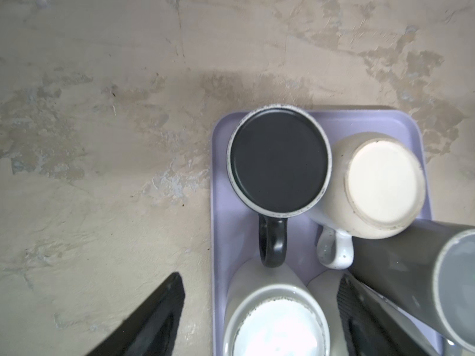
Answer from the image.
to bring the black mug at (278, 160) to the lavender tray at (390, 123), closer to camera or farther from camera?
Farther
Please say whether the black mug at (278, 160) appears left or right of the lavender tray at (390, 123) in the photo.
Left
